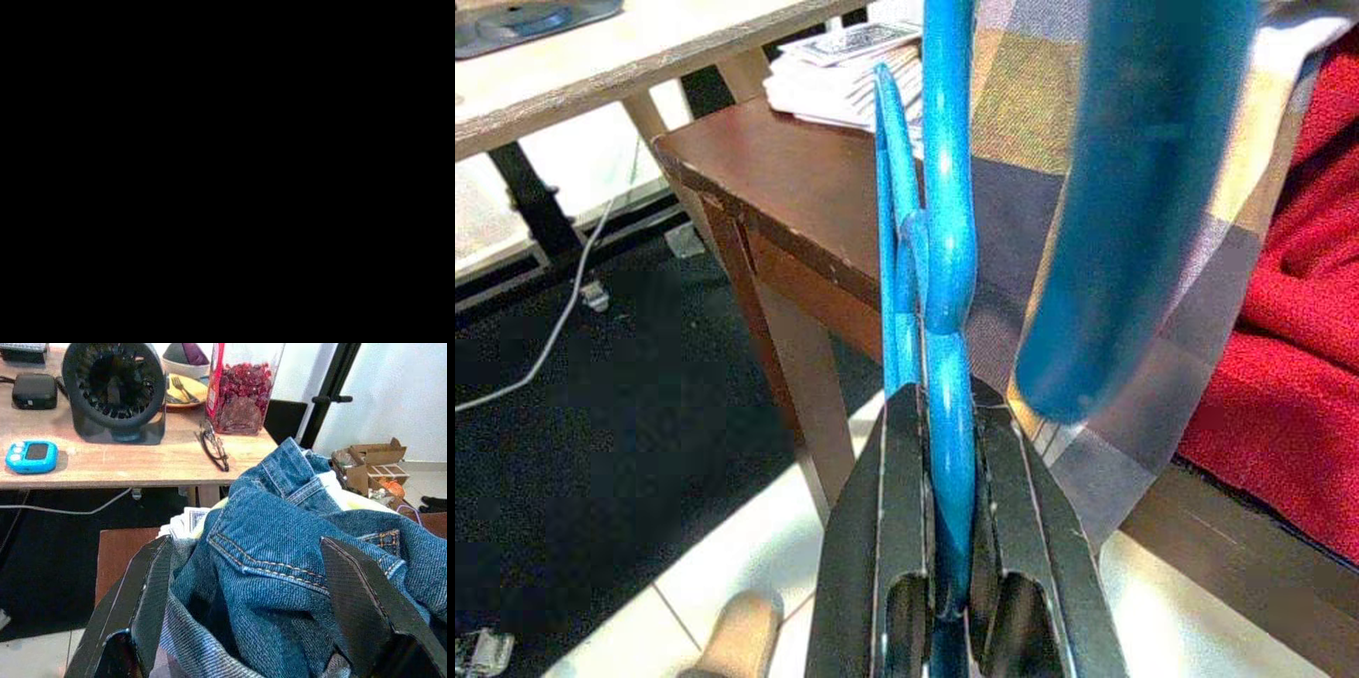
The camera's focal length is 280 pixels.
Operator: what depth is the jeans near (x=279, y=544) at
Answer in millimeters.
Robot: Around 141 mm
Operator: Let me know the depth of the surface at (x=421, y=642). Answer in millimeters.
Robot: Around 63 mm
Operator: How big is the depth gap between the surface at (x=203, y=568) and the surface at (x=380, y=663) (millimeters)?
Robot: Around 100 mm
